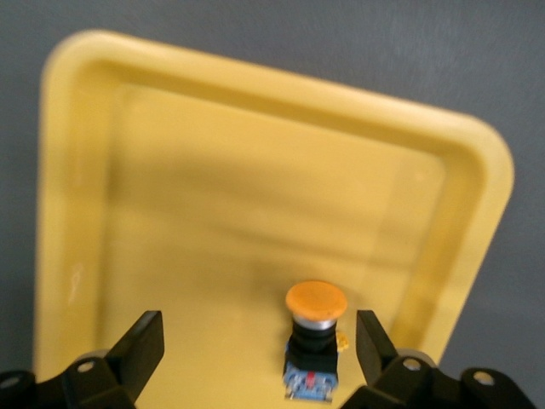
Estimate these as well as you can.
By how much does the camera's distance to the point at (123, 305) exceed its distance to the point at (396, 113)?
(A) 74 millimeters
(B) 41 millimeters
(C) 133 millimeters
(A) 74 millimeters
I'd like the distance from the camera to the point at (205, 167).
(A) 144 millimeters
(B) 218 millimeters
(B) 218 millimeters
Kindly provide the distance between the point at (292, 20) and the point at (52, 331).
(A) 175 millimeters
(B) 262 millimeters
(B) 262 millimeters
